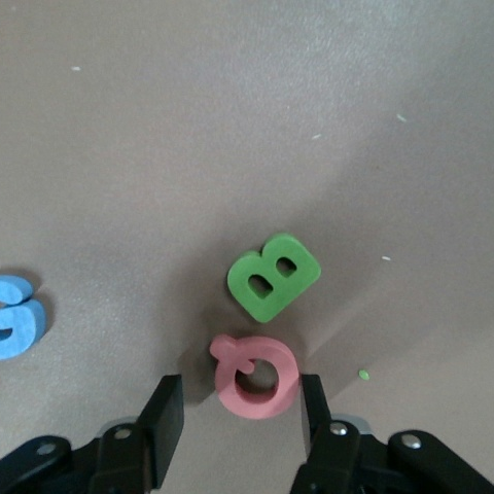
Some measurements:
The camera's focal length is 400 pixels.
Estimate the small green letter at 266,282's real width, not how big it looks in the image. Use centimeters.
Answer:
3.1 cm
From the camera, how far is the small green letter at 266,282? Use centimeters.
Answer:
14.9 cm
